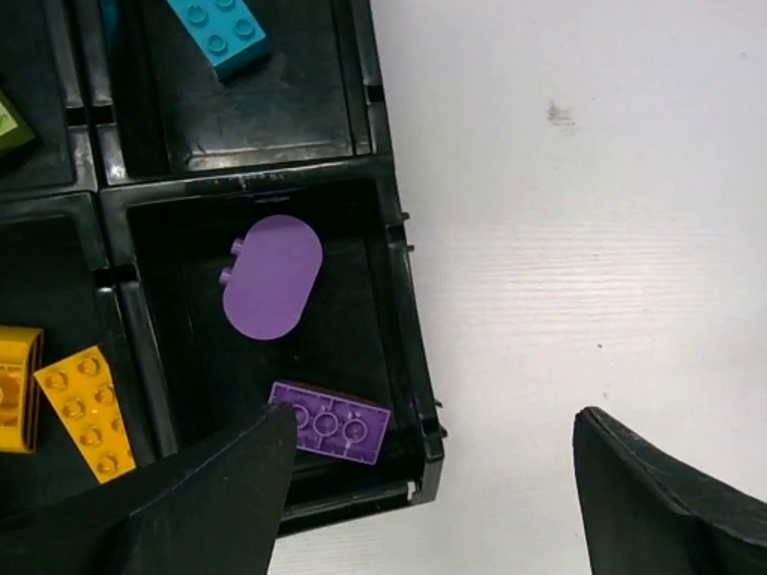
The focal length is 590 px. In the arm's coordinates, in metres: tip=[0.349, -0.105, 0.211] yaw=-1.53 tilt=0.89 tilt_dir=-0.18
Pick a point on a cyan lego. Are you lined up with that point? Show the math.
Cyan lego: pixel (212, 11)
Going straight down, the gripper lands at: (356, 373)
Gap right in the image ≈ -0.075 m
Gap up in the image ≈ 0.182 m
Image right, in the arm's axes = (cos(yaw), sin(yaw)) = (cos(-1.53), sin(-1.53)) = (0.041, -0.999)
Image up, in the arm's axes = (-sin(yaw), cos(yaw)) = (0.999, 0.041)
Move = gap right × image right + gap up × image up = -0.075 × (0.041, -0.999) + 0.182 × (0.999, 0.041) = (0.179, 0.082) m
Target = tip + move = (0.349, -0.105) + (0.179, 0.082) = (0.528, -0.023) m
Distance to move = √(0.179² + 0.082²) = 0.197 m
Lined up (within 0.02 m)? 0.197 ≥ 0.02, so no
